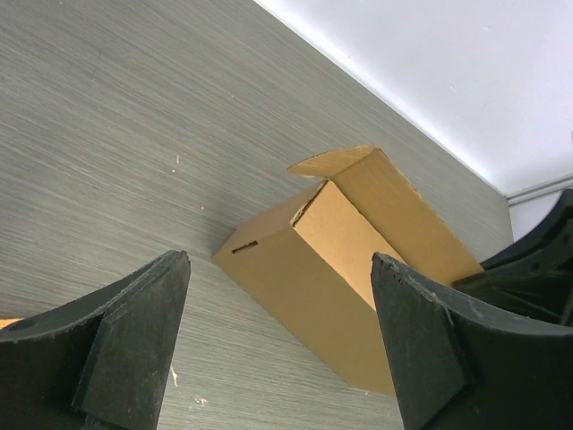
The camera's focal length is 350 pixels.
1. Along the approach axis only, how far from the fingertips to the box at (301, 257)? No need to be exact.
0.08 meters along the approach axis.
